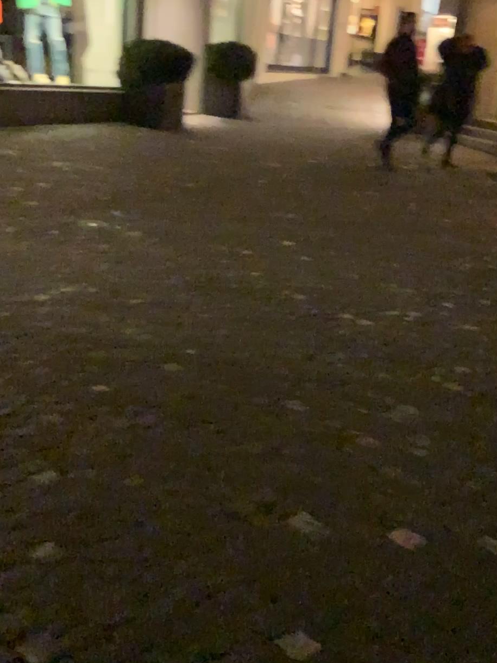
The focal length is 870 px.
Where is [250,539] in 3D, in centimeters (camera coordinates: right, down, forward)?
(1, 60, 250)

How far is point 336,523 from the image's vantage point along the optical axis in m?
2.63

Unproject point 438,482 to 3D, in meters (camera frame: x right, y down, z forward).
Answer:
(0.65, 0.52, 2.93)

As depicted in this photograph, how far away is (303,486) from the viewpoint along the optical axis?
282 centimetres

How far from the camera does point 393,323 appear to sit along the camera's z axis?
4.53m

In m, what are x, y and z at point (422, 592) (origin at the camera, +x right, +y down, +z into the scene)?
(0.47, 0.71, 2.34)

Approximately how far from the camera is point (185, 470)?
285 centimetres

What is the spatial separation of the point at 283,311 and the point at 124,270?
39.5 inches

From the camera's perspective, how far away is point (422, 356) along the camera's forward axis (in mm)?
4104

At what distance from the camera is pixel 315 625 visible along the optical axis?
2165 millimetres

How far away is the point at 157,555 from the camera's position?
2.38m

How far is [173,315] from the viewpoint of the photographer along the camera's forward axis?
4.33 metres

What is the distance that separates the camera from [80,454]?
2.89 m
